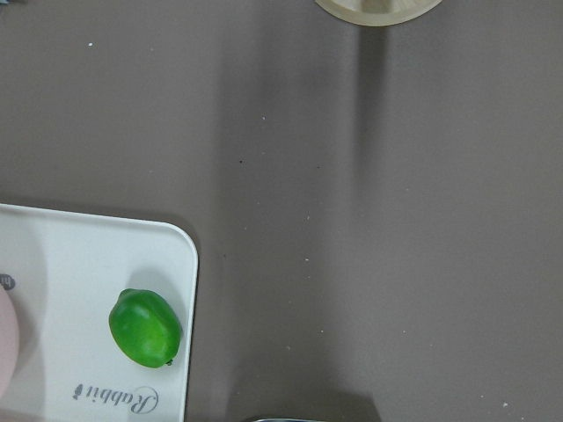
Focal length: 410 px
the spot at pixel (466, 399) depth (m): 0.34
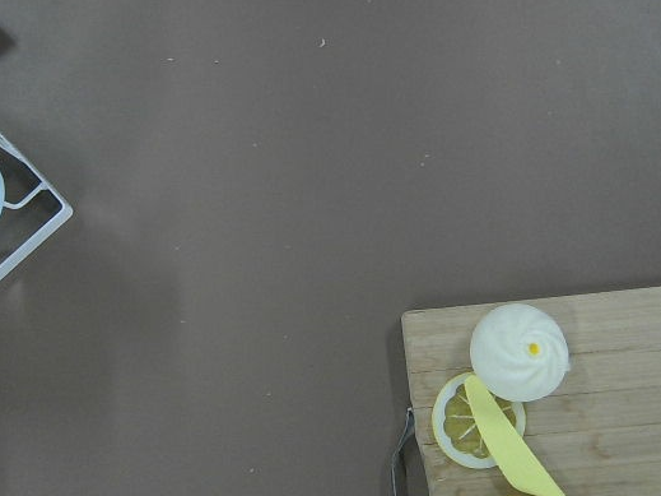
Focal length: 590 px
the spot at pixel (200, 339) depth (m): 0.40
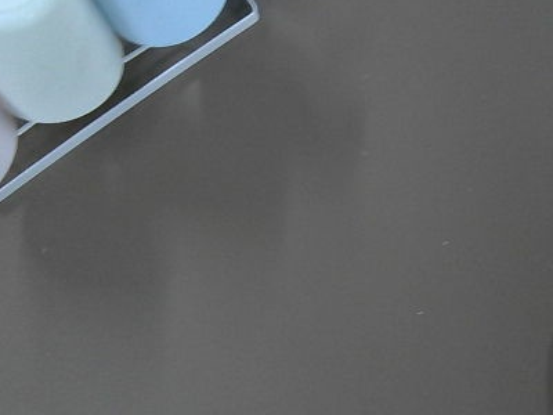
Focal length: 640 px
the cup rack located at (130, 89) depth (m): 0.43
